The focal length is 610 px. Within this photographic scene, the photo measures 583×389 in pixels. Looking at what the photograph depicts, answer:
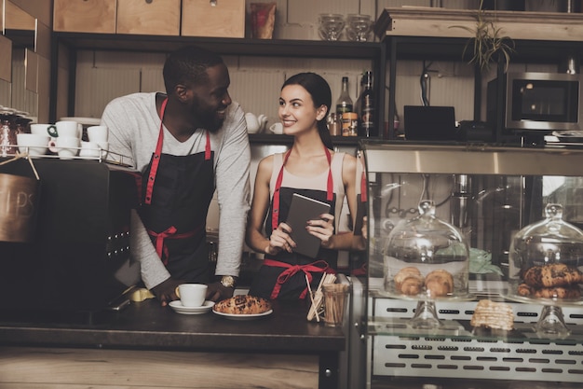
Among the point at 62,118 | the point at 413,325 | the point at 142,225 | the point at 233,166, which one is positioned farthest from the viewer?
the point at 62,118

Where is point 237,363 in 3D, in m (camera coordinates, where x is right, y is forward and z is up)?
(-0.12, 1.34, -0.37)

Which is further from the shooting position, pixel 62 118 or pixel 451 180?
pixel 62 118

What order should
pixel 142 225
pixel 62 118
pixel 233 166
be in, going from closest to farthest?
pixel 142 225
pixel 233 166
pixel 62 118

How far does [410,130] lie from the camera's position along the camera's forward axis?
3.25m

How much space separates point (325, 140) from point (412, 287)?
4.67 feet

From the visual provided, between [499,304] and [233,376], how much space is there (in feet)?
1.94

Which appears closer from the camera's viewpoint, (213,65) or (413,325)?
(413,325)

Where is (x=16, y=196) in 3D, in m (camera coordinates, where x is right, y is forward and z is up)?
(-0.58, 1.27, 0.00)

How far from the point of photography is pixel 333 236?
2.26 m

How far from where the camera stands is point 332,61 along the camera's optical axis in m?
3.61

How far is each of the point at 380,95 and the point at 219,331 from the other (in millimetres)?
2191

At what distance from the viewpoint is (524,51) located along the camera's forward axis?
341 cm

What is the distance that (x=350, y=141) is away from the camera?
10.7 ft

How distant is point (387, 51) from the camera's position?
338 centimetres

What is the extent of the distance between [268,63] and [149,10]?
0.76 m

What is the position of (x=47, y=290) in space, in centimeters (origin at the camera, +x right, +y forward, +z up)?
(-56, 139, -22)

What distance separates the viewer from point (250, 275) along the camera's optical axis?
10.1 ft

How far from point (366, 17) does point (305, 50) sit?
1.27ft

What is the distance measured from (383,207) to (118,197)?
630 mm

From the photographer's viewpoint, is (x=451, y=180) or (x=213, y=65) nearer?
(x=451, y=180)

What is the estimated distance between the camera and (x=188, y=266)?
7.18ft

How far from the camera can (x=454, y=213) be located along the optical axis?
1325 millimetres
